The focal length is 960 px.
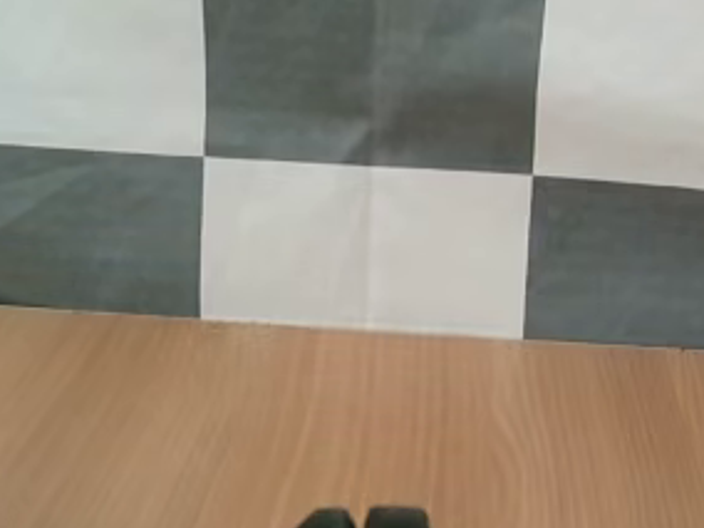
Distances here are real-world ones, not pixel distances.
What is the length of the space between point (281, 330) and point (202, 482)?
11.6 centimetres

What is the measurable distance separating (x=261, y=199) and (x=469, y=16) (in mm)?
131

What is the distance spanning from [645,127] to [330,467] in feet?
0.675

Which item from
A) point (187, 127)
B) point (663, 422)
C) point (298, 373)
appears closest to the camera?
point (663, 422)

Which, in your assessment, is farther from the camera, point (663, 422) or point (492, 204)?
point (492, 204)

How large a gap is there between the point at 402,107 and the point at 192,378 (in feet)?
0.509

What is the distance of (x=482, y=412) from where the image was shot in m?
0.407

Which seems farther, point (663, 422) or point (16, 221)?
point (16, 221)

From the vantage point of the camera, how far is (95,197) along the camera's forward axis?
47.8cm

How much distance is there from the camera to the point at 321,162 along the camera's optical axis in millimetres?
463

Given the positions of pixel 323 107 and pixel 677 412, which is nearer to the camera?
pixel 677 412

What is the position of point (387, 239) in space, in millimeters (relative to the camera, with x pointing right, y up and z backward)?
(18, 12, -466)

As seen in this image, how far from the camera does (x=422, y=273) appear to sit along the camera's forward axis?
0.467 meters

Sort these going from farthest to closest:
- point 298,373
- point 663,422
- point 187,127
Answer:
point 187,127, point 298,373, point 663,422

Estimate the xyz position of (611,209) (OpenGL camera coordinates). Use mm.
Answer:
(122, 26, -442)

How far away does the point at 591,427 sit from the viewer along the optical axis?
39.7 centimetres

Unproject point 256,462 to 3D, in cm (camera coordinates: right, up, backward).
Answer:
(-3.6, -7.7, -37.9)

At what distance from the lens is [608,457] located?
0.379 meters

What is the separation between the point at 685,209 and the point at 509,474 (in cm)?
15.7

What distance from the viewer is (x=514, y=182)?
1.475 feet

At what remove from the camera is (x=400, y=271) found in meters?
0.468

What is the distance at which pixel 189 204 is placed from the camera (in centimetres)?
47.4

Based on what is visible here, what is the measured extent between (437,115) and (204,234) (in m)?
0.126
